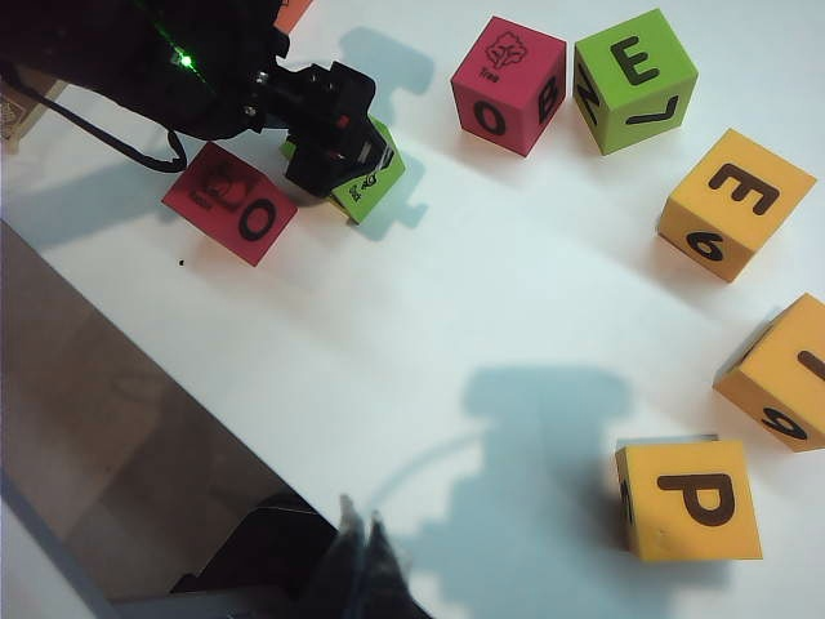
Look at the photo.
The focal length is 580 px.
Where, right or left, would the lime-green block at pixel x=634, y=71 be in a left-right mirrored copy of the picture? Left
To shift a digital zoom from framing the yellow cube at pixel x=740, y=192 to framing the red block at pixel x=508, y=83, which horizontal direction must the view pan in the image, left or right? Left
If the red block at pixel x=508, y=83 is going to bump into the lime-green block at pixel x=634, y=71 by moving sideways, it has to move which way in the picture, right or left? Right
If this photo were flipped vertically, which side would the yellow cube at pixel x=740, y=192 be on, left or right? Right
